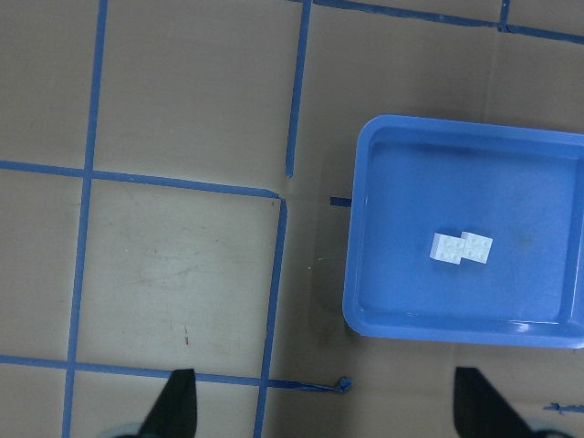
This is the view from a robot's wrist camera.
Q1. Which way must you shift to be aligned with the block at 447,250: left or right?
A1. right

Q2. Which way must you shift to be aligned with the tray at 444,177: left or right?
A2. right

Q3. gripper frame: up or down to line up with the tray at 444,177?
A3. up

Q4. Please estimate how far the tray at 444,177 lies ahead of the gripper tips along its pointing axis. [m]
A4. 0.387 metres

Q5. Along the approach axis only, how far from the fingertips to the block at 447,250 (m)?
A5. 0.363 metres

